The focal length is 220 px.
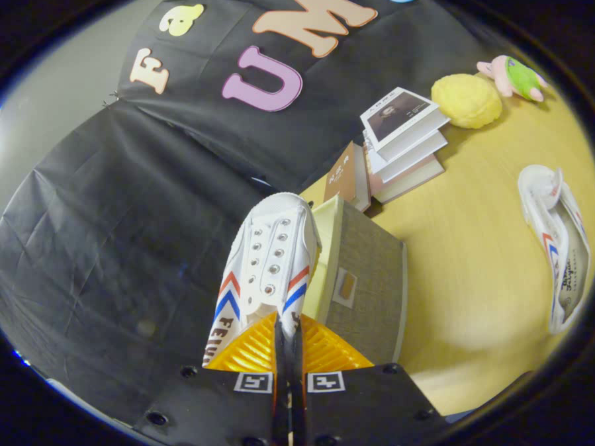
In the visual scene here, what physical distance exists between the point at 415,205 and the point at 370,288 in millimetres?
240

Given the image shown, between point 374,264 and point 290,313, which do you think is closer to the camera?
point 290,313

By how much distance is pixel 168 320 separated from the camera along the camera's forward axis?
66.0cm

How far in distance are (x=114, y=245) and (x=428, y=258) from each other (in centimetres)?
103.0

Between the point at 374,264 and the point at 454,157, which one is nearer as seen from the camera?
the point at 374,264

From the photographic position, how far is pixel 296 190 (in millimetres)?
1180

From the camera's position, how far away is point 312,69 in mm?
653

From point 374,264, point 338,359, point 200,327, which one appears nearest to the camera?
point 338,359

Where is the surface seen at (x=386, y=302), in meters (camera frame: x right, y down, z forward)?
(0.115, 0.115, 0.243)

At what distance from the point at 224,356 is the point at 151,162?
1.147 meters

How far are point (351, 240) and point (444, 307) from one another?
0.168m

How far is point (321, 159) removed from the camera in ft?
3.336

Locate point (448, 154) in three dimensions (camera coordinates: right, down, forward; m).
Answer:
(0.319, -0.168, 0.356)

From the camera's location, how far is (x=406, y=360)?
207 mm

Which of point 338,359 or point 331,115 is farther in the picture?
point 331,115

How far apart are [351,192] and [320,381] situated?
44.1cm

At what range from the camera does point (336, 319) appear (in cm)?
18.2

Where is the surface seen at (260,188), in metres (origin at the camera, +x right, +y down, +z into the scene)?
(-0.200, -0.217, 1.151)

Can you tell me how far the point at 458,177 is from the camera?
310 mm

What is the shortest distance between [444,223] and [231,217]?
0.884 metres

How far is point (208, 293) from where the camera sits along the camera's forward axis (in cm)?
79.0

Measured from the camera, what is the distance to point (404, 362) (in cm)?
20.5

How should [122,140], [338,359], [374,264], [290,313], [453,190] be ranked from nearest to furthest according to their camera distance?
[338,359] → [290,313] → [374,264] → [453,190] → [122,140]
